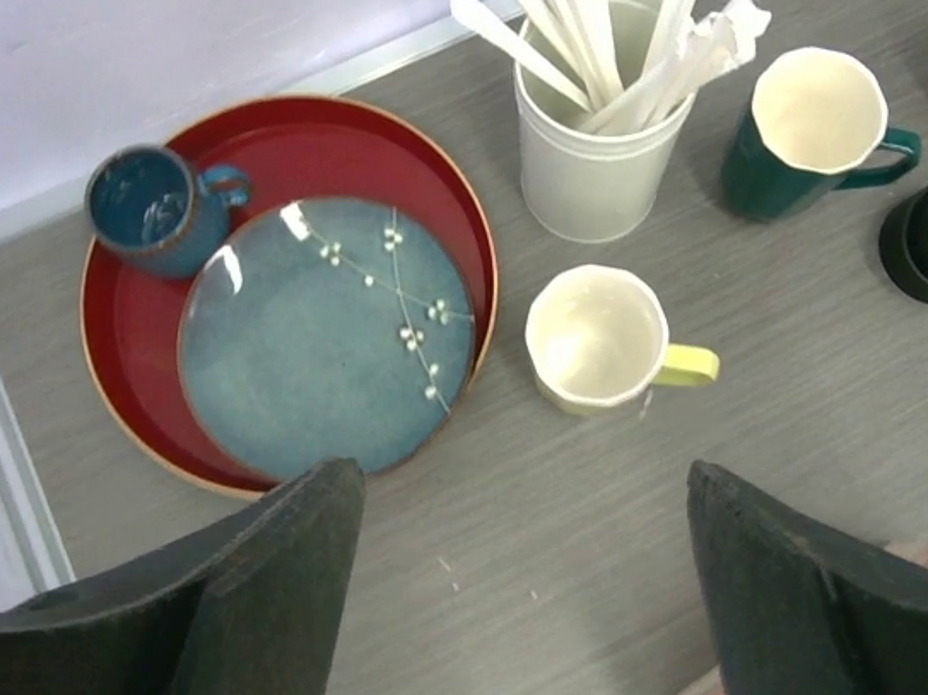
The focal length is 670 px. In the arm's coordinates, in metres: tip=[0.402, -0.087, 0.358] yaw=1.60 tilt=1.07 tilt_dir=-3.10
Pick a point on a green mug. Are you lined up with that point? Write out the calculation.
Green mug: at (812, 125)
Where the gripper would land if lowered vertically: (535, 503)
Error right in the picture ~ 0.186 m
Error up in the picture ~ 0.248 m
Picture right, in the arm's axes = (cos(yaw), sin(yaw)) = (cos(1.60), sin(1.60)) = (-0.029, 1.000)
Picture up, in the arm's axes = (-sin(yaw), cos(yaw)) = (-1.000, -0.029)
Move = error right * picture right + error up * picture up = 0.186 * (-0.029, 1.000) + 0.248 * (-1.000, -0.029) = (-0.253, 0.179) m
Goal = tip + move = (0.402, -0.087) + (-0.253, 0.179) = (0.149, 0.092) m
Distance to move = sqrt((-0.253)**2 + 0.179**2) = 0.310 m
Lined up (within 0.02 m)? 0.310 >= 0.02, so no
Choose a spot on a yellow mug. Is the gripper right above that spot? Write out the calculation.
Yellow mug: at (599, 344)
Where the gripper would land if lowered vertically: (535, 503)
Error right in the picture ~ 0.038 m
Error up in the picture ~ 0.090 m
Picture right, in the arm's axes = (cos(yaw), sin(yaw)) = (cos(1.60), sin(1.60)) = (-0.029, 1.000)
Picture up, in the arm's axes = (-sin(yaw), cos(yaw)) = (-1.000, -0.029)
Move = error right * picture right + error up * picture up = 0.038 * (-0.029, 1.000) + 0.090 * (-1.000, -0.029) = (-0.091, 0.035) m
Goal = tip + move = (0.402, -0.087) + (-0.091, 0.035) = (0.311, -0.052) m
Distance to move = sqrt((-0.091)**2 + 0.035**2) = 0.097 m
Lined up (within 0.02 m)? 0.097 >= 0.02, so no
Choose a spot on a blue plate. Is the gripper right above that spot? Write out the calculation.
Blue plate: at (328, 330)
Where the gripper would land if lowered vertically: (535, 503)
Error right in the picture ~ -0.150 m
Error up in the picture ~ 0.123 m
Picture right, in the arm's axes = (cos(yaw), sin(yaw)) = (cos(1.60), sin(1.60)) = (-0.029, 1.000)
Picture up, in the arm's axes = (-sin(yaw), cos(yaw)) = (-1.000, -0.029)
Move = error right * picture right + error up * picture up = -0.150 * (-0.029, 1.000) + 0.123 * (-1.000, -0.029) = (-0.119, -0.154) m
Goal = tip + move = (0.402, -0.087) + (-0.119, -0.154) = (0.283, -0.241) m
Distance to move = sqrt((-0.119)**2 + (-0.154)**2) = 0.195 m
Lined up (within 0.02 m)? 0.195 >= 0.02, so no
